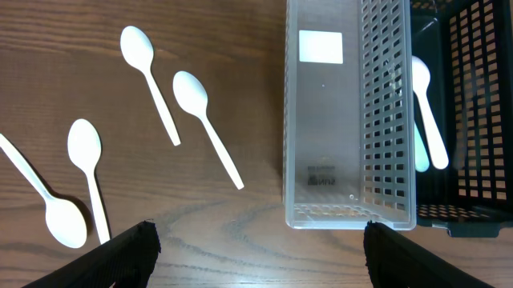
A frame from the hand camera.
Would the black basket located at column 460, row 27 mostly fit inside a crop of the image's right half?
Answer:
yes
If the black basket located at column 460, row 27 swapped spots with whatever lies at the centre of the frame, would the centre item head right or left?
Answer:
right
